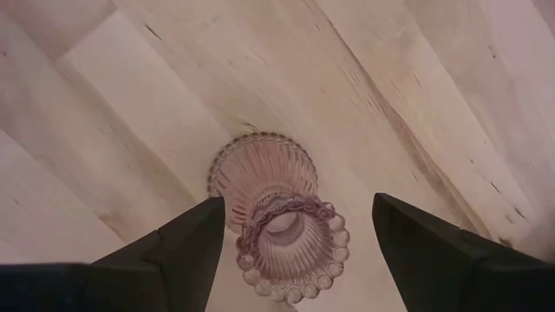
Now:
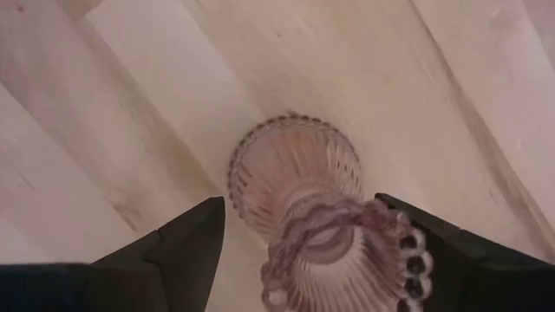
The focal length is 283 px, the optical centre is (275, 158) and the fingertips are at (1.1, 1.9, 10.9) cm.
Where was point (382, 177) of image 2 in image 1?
[332, 175]
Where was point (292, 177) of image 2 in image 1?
[260, 185]
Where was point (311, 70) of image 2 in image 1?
[264, 93]
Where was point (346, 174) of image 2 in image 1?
[304, 177]
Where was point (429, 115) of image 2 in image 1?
[360, 118]
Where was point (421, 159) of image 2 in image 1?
[360, 156]
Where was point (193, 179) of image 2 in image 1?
[175, 194]
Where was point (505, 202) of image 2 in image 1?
[426, 182]
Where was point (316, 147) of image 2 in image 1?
[276, 158]
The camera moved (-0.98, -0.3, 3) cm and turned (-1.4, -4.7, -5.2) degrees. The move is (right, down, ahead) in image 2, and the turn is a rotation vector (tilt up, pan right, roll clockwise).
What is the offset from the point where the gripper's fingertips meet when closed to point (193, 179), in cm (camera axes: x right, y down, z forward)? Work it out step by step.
In image 1: (175, 194)
Lens distortion: small
With the camera's turn undone = (175, 194) rotated by (1.4, 4.7, 5.2) degrees = (198, 178)
Parallax in x = 198 − 193 = 5 px, too small to triangulate
Depth ≈ 14.6 cm
Right of the camera = (x − centre x) × depth ÷ focal length = (193 − 275) × 14.6 ÷ 283 = -4.2 cm
Down from the camera = (y − centre y) × depth ÷ focal length = (179 − 158) × 14.6 ÷ 283 = 1.1 cm
Offset = (right, down, depth) − fingertips = (-4.2, 1.1, 14.6) − (1.1, 1.9, 10.9) = (-5.3, -0.8, 3.7) cm
Between the fingers? no
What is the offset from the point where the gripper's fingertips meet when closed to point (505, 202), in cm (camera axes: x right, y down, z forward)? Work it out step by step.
In image 1: (426, 182)
Lens distortion: small
With the camera's turn undone = (426, 182) rotated by (1.4, 4.7, 5.2) degrees = (454, 191)
Parallax in x = 454 − 505 = -51 px
Pixels from centre = 454 − 275 = 179 px
Depth = (focal length × move right − pixels from centre × move ahead) ÷ parallax = (283 × (-0.98) − 179 × 3) ÷ (-51) = (-277.34 − 537) ÷ (-51) = -814.34 ÷ (-51) = 16.0 cm
Right of the camera ≈ 13.2 cm
Down from the camera ≈ 2.5 cm
Offset = (right, down, depth) − fingertips = (13.2, 2.5, 16.0) − (1.1, 1.9, 10.9) = (12.1, 0.6, 5.1) cm
Between the fingers? no
